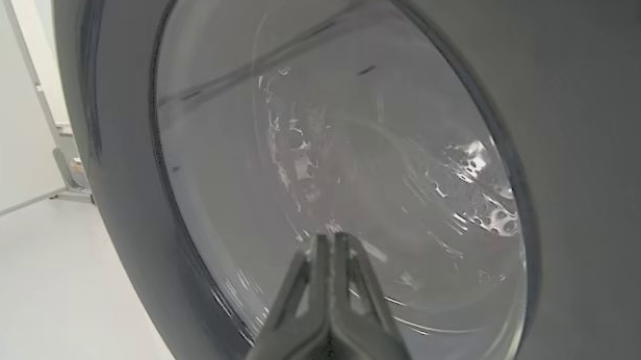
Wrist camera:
<question>How far away from the viewer does the spot at 248,58 sit (centimetres)? Tell me briefly.</question>
<answer>33.8 centimetres, roughly.</answer>
<question>Estimate depth: the spot at 125,165. [centimetres] Tell me briefly.</question>
<answer>The camera is 44.1 centimetres from the spot at 125,165.</answer>
<question>Nearer to camera: the spot at 236,196, or the spot at 86,243? Tell me briefly.</question>
<answer>The spot at 236,196 sits closer.</answer>
<question>Depth-wise, the spot at 76,275 or the spot at 207,178: which comes first? Tell me briefly.</question>
<answer>The closer one is the spot at 207,178.</answer>
<question>Camera distance of the spot at 180,127 (centimetres)? Tell me briefly.</question>
<answer>41.1 centimetres or so.</answer>
<question>How far does the spot at 86,243 sit from the spot at 248,58 (centimetres)? Tell me briefly.</question>
<answer>That's roughly 158.9 centimetres.</answer>
